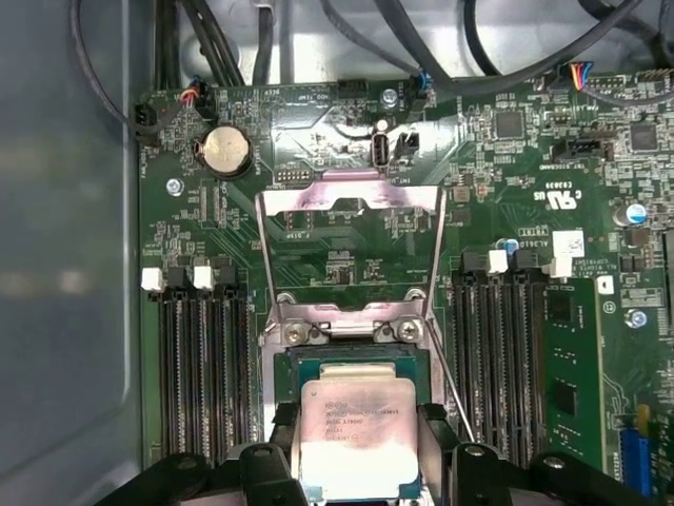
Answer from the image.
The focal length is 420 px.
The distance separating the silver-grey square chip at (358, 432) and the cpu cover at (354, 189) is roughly 8.8 cm.
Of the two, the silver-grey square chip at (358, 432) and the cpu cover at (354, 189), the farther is the silver-grey square chip.
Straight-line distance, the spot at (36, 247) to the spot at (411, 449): 14.1 cm.
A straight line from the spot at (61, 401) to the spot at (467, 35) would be 21.6 cm long.
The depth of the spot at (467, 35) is 18.9 cm.
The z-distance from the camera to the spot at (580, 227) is 17.8 cm.
